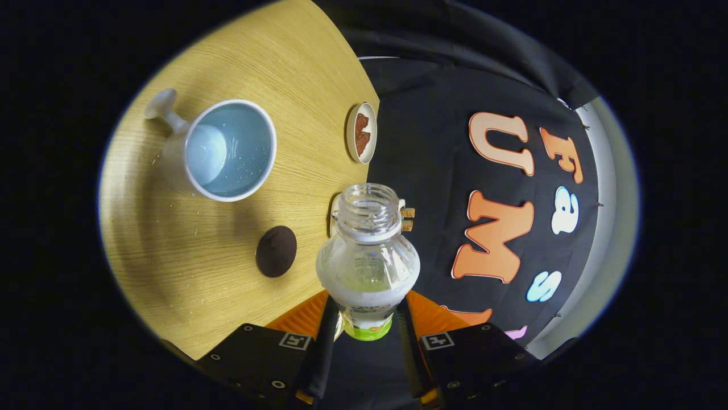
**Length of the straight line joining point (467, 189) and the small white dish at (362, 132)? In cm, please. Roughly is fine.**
About 41 centimeters.

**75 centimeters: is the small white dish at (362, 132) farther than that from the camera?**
No.

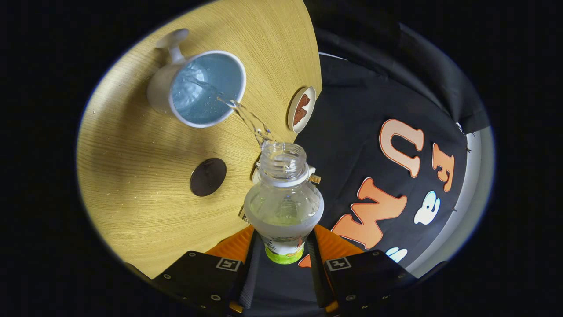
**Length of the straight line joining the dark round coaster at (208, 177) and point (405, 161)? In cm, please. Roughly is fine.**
About 80 centimeters.

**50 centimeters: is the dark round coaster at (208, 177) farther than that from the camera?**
No.

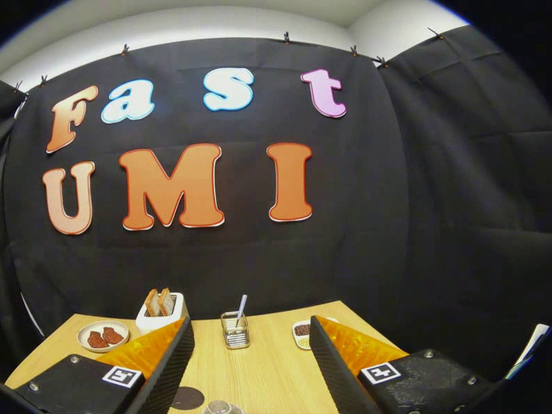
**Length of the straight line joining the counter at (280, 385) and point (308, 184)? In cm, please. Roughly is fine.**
About 71 centimeters.

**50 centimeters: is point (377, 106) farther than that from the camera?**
Yes.

